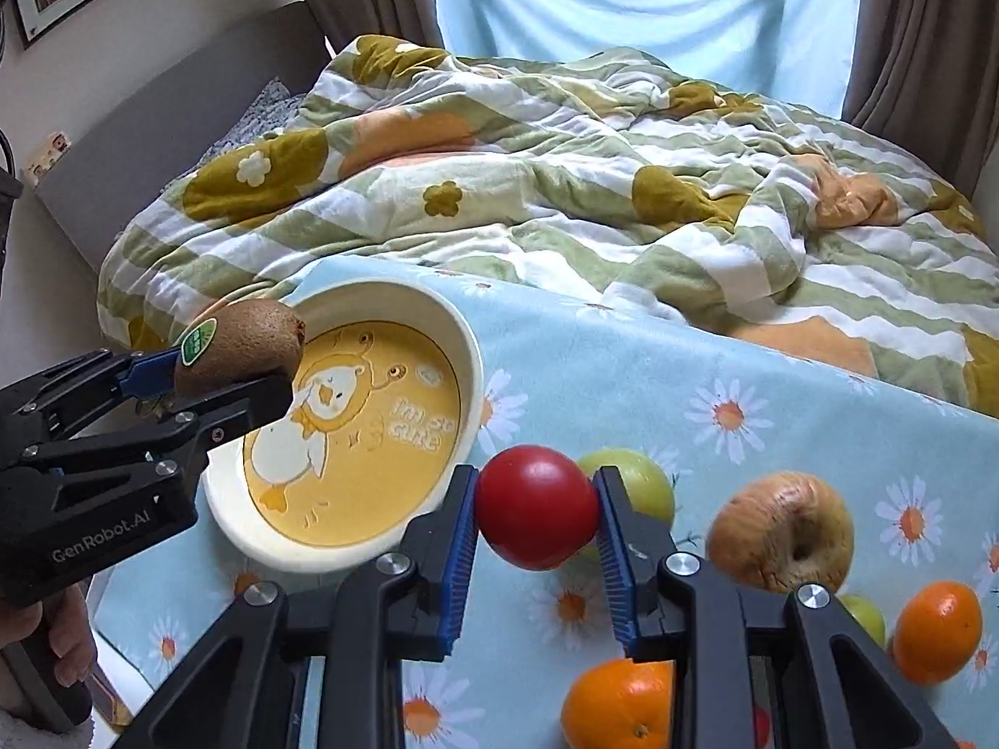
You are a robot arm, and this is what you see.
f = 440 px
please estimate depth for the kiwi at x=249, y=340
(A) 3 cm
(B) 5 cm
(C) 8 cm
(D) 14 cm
(D)
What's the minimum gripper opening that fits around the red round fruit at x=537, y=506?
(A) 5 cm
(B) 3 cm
(B)
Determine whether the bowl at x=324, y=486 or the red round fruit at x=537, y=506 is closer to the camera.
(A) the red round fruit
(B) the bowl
(A)
